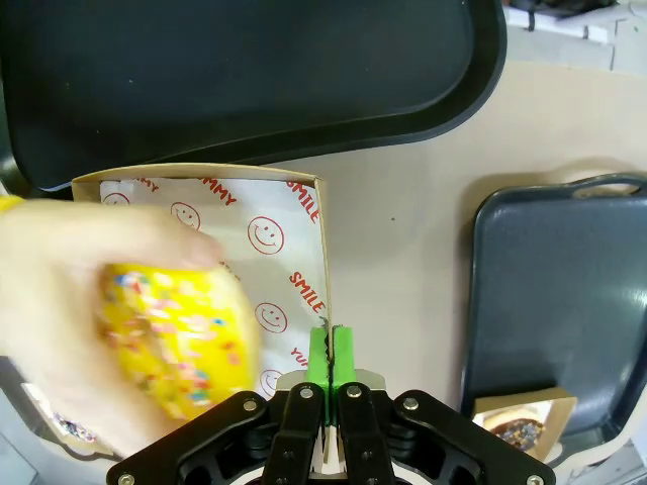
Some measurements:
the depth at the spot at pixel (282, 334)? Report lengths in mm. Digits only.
162
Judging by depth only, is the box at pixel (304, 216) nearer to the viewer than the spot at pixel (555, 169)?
yep
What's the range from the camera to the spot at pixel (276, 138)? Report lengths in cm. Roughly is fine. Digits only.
28
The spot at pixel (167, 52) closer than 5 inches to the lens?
nope
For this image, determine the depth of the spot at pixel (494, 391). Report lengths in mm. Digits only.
367
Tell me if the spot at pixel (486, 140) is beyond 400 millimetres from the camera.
nope
